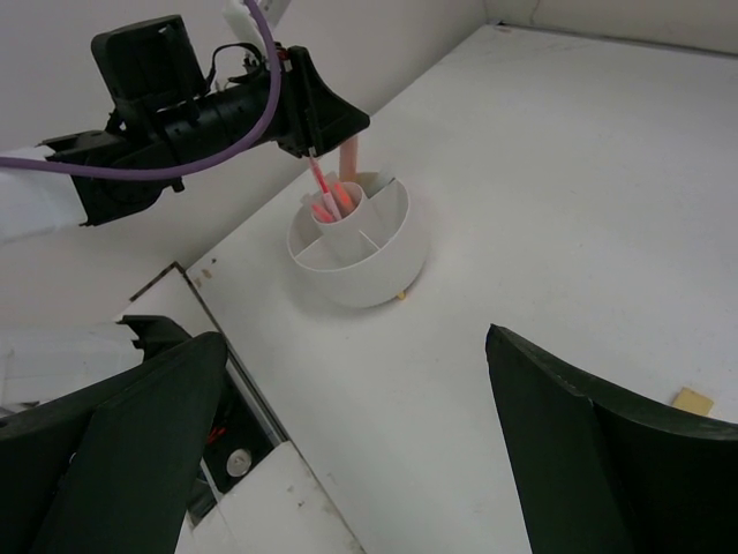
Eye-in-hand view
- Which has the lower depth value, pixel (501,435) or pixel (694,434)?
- Pixel (694,434).
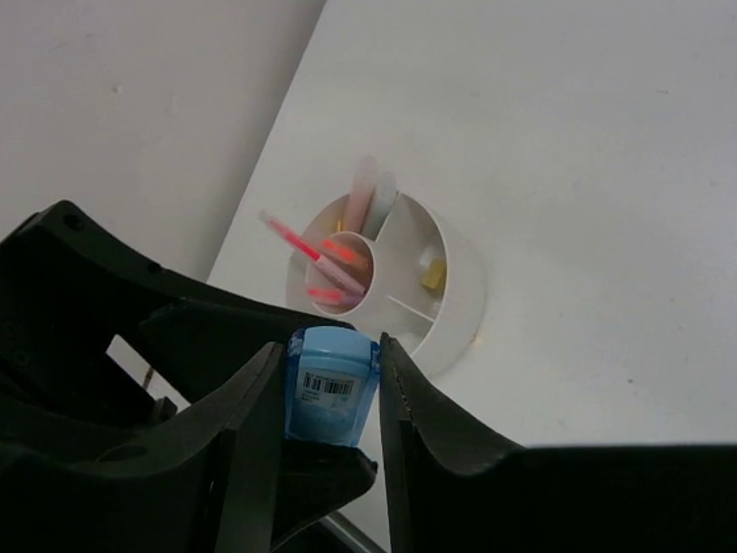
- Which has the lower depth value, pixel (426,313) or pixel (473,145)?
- Pixel (426,313).
